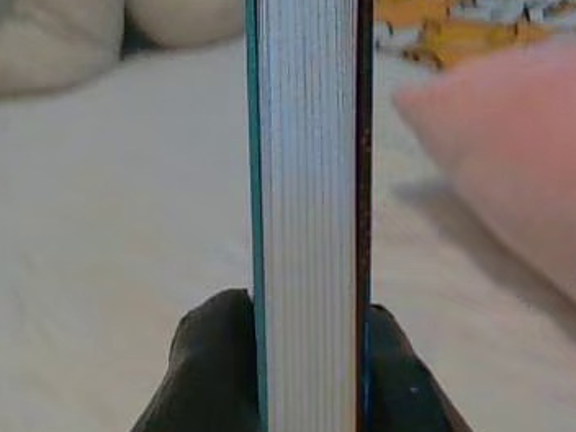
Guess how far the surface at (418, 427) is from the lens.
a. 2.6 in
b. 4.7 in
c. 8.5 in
a. 2.6 in
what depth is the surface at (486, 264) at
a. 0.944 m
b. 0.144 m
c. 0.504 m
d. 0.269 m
c. 0.504 m
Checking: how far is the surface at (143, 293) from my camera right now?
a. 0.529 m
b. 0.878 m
a. 0.529 m
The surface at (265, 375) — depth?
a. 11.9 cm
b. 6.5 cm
b. 6.5 cm
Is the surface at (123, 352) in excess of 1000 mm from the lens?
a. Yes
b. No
b. No
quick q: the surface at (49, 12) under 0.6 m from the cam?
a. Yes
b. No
b. No
